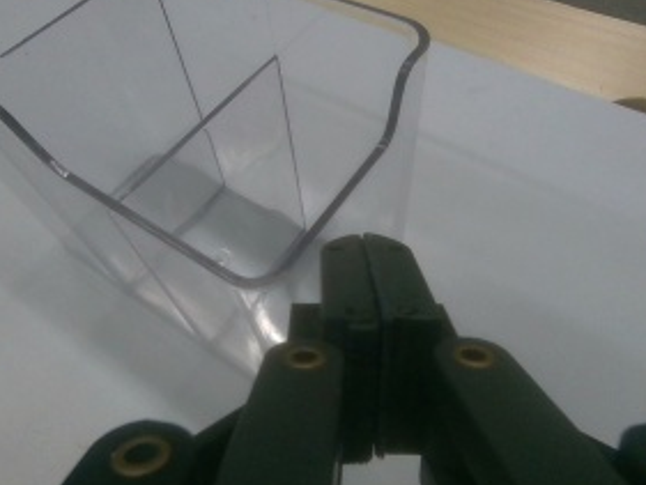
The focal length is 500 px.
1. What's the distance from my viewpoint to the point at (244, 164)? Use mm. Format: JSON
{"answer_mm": 218}
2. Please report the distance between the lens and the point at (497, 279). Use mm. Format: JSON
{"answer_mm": 181}
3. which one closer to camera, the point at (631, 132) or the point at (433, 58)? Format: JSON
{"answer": "point at (631, 132)"}
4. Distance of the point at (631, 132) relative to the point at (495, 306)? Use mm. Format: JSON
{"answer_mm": 109}
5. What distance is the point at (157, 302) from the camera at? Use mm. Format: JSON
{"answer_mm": 180}
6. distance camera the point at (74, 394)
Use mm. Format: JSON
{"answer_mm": 167}
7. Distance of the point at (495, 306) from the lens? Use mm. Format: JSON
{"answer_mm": 175}
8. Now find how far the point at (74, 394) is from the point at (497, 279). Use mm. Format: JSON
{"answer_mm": 152}
